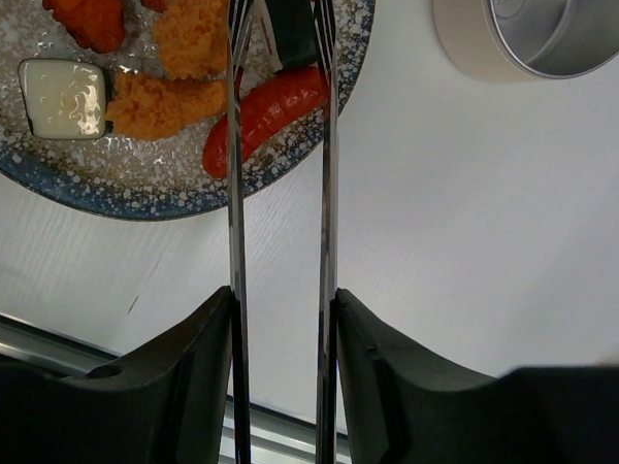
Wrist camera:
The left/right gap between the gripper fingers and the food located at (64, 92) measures 12.3 centimeters to the left.
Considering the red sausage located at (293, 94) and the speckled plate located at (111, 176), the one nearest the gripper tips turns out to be the red sausage.
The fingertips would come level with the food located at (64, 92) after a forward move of 12.3 centimeters.
